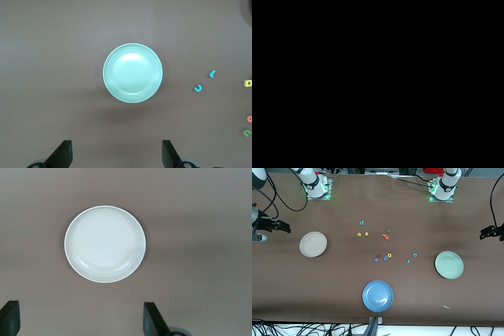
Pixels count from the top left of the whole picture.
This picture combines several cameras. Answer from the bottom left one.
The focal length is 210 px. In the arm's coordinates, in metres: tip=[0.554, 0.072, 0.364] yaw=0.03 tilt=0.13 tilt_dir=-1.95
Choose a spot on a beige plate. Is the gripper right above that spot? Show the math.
Beige plate: at (105, 244)
Spot straight below the gripper: (99, 219)
Offset right in the picture ≈ 0.015 m
Offset up in the picture ≈ -0.065 m
Picture right, in the arm's axes = (cos(yaw), sin(yaw)) = (cos(0.03), sin(0.03)) = (1.000, 0.030)
Picture up, in the arm's axes = (-sin(yaw), cos(yaw)) = (-0.030, 1.000)
Move = offset right × picture right + offset up × picture up = 0.015 × (1.000, 0.030) + (-0.065) × (-0.030, 1.000) = (0.017, -0.065) m
Target = tip + move = (0.554, 0.072) + (0.017, -0.065) = (0.571, 0.007) m
Length of the move = √(0.017² + (-0.065)²) = 0.067 m
Lined up (within 0.02 m)? 0.067 ≥ 0.02, so no
